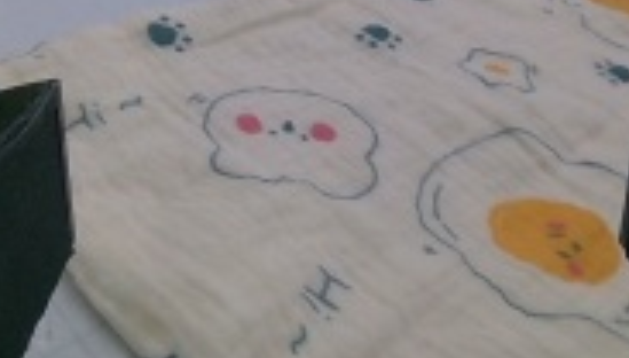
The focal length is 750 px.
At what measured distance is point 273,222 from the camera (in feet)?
0.678

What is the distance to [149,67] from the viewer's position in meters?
0.244

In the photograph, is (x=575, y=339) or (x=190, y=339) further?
(x=575, y=339)

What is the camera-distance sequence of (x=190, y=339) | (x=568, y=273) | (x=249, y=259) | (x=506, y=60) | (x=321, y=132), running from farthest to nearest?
(x=506, y=60) > (x=321, y=132) > (x=568, y=273) > (x=249, y=259) > (x=190, y=339)

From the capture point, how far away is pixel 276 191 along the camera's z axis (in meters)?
0.216

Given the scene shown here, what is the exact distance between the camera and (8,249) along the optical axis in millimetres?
82

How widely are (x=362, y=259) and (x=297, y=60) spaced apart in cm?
9.0

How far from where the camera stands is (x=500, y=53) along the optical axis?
29.6cm

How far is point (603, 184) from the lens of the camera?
24.9 cm

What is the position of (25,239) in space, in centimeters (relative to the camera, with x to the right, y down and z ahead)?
(-3.4, 0.7, 8.7)

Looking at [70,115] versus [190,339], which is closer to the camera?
[190,339]

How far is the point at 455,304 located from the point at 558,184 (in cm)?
6.8

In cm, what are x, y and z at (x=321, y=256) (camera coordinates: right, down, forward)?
(0.1, 2.0, 20.2)

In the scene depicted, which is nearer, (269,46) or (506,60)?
(269,46)

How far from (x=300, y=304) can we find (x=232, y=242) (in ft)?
0.082

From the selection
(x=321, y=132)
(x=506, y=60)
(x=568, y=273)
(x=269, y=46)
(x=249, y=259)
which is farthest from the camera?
(x=506, y=60)

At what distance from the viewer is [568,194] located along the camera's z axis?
241mm

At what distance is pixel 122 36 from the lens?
254 mm

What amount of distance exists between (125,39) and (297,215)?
9.4cm

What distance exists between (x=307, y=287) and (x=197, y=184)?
0.044 meters

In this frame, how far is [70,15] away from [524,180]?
6.47 inches

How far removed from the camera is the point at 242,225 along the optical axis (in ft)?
0.668

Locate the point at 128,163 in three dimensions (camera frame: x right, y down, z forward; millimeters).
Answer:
(-53, -5, 210)
